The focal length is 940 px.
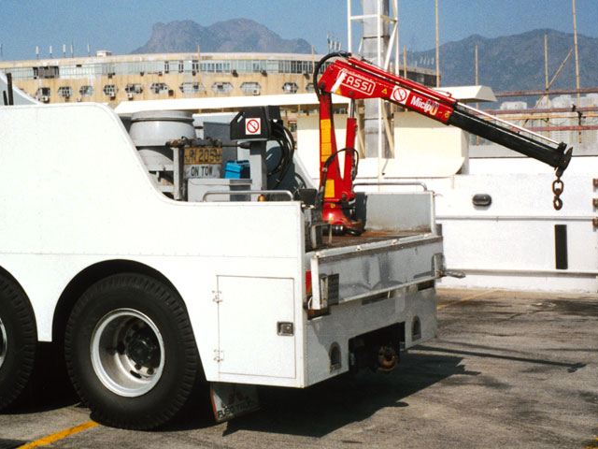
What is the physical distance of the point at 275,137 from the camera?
832cm

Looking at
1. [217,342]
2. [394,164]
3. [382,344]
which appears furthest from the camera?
[394,164]

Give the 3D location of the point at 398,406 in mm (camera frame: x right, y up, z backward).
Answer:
(773, -1411, -7332)

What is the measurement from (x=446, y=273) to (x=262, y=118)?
2.04 m

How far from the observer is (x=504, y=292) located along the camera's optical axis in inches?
577

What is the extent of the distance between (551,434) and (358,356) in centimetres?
145

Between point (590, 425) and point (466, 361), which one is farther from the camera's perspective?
point (466, 361)

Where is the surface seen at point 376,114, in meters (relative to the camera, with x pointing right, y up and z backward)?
(1.71, 2.44, -20.99)

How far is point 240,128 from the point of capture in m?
7.70

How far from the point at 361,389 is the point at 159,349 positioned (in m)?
2.13

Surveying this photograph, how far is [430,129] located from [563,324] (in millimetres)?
9736

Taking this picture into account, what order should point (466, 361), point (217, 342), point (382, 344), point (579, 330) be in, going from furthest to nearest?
point (579, 330)
point (466, 361)
point (382, 344)
point (217, 342)

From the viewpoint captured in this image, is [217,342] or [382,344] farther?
[382,344]

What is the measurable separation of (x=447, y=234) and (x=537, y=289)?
167 centimetres

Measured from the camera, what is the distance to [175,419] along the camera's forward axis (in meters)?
6.40

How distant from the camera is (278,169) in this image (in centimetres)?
872

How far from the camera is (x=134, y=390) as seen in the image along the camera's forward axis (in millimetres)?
6546

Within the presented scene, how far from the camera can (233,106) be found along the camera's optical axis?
23.3 metres

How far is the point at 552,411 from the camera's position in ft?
23.5

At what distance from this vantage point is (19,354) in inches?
271

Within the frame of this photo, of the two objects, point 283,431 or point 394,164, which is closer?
point 283,431

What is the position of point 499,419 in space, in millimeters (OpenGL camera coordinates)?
(1458, -1418, -6883)

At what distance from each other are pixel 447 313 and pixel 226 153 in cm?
478
